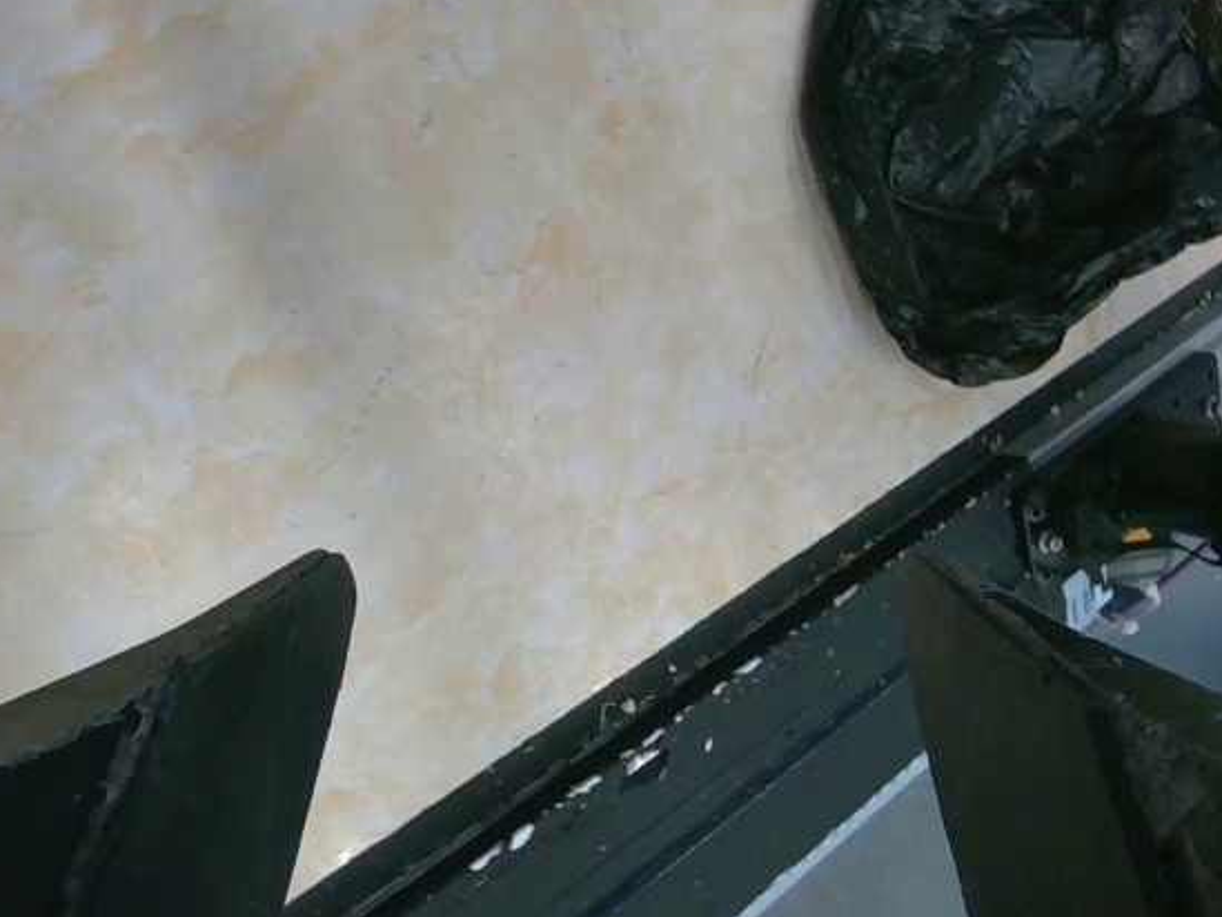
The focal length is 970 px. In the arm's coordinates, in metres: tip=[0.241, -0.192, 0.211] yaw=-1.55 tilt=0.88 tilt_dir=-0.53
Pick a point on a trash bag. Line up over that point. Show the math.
Trash bag: pixel (1040, 136)
Spot straight below the gripper: (303, 419)
Gap right in the picture ≈ 0.331 m
Gap up in the picture ≈ 0.114 m
Picture right, in the arm's axes = (cos(yaw), sin(yaw)) = (cos(-1.55), sin(-1.55)) = (0.021, -1.000)
Picture up, in the arm's axes = (-sin(yaw), cos(yaw)) = (1.000, 0.021)
Move = gap right × picture right + gap up × picture up = 0.331 × (0.021, -1.000) + 0.114 × (1.000, 0.021) = (0.121, -0.329) m
Goal = tip + move = (0.241, -0.192) + (0.121, -0.329) = (0.362, -0.521) m
Length of the move = √(0.121² + (-0.329)²) = 0.351 m
Lined up to begin with (within 0.02 m)? 0.351 ≥ 0.02, so no
